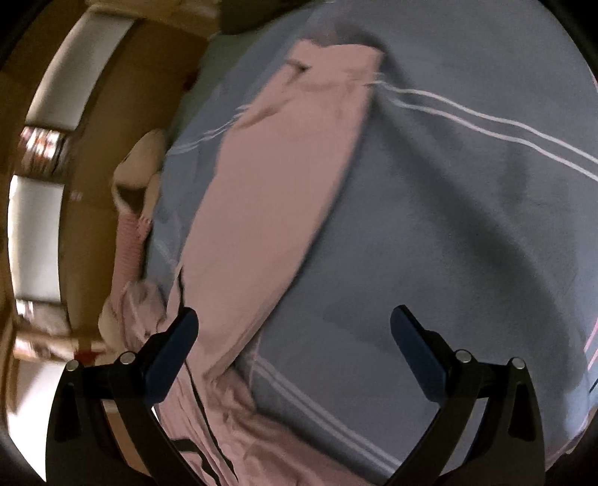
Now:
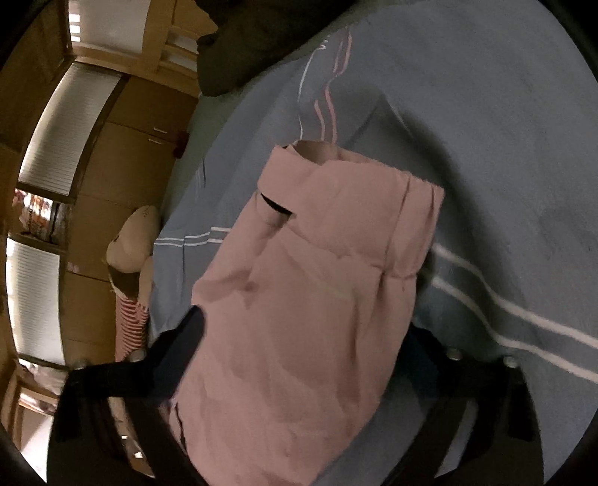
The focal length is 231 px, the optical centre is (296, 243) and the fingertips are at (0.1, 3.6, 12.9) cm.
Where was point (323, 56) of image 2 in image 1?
[331, 6]
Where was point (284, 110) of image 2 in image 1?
[301, 35]
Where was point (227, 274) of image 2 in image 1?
[256, 114]
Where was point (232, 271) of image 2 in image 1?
[261, 109]
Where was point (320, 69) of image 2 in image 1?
[330, 12]
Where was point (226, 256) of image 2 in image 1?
[254, 108]
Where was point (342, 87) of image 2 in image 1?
[343, 22]
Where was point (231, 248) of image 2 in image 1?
[259, 102]
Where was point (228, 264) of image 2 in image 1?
[257, 109]
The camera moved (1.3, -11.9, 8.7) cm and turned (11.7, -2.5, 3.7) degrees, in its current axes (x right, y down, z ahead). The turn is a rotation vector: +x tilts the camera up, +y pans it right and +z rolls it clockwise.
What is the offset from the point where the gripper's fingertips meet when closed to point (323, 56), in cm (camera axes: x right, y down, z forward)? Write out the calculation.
Same point in image 1: (331, 6)
Lens distortion: too large to triangulate
Depth by eye: about 18.7 cm
Right of the camera: about 2.9 cm
Down from the camera: about -20.1 cm
Offset = (right, down, depth) - fingertips = (2.9, -20.1, 18.7) - (0.1, 3.6, 12.9) = (2.8, -23.7, 5.8) cm
If I closed now, would that point be between the fingertips? no
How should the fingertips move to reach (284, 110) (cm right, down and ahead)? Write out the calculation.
Same point in image 1: (301, 35)
Lens distortion: too large to triangulate
Depth by eye: about 21.3 cm
Right of the camera: about -1.2 cm
Down from the camera: about -13.9 cm
Offset = (right, down, depth) - fingertips = (-1.2, -13.9, 21.3) - (0.1, 3.6, 12.9) = (-1.3, -17.5, 8.4) cm
If I closed now, would that point be between the fingertips? no
